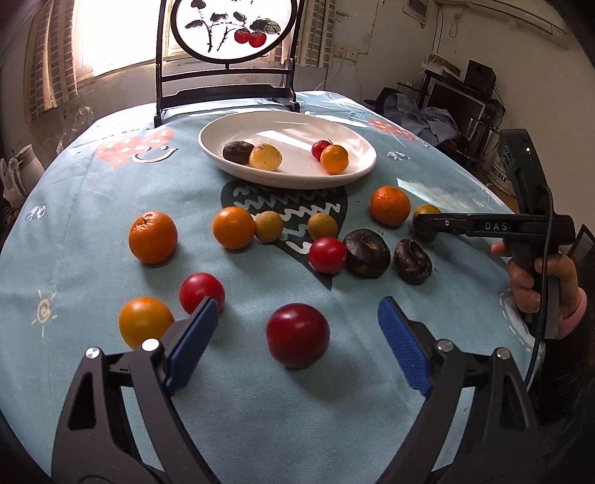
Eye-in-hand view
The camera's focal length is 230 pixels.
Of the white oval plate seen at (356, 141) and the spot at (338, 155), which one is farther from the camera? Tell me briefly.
The white oval plate seen at (356, 141), by depth.

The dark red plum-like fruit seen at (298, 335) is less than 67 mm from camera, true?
nope

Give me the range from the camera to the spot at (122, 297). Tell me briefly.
I'd estimate 135 mm.

